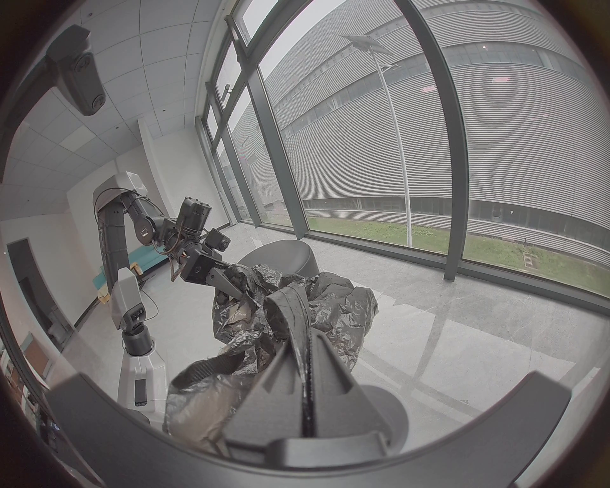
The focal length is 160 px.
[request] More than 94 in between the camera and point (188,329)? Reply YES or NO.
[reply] NO.
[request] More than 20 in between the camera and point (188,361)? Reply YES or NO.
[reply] YES.
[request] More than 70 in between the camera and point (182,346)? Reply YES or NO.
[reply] NO.
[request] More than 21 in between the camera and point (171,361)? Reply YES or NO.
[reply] YES.
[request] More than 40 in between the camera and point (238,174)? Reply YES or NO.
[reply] YES.
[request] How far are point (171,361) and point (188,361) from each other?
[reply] 17.4 cm
